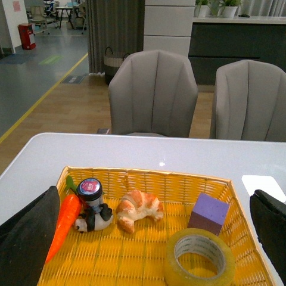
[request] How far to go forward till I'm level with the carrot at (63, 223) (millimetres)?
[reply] Close to 226 millimetres.
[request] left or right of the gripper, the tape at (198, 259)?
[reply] Going by the photo, right.
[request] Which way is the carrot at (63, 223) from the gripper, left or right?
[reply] I'd say left.
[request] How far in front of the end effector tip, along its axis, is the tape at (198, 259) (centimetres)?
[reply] 19.0 centimetres or so.
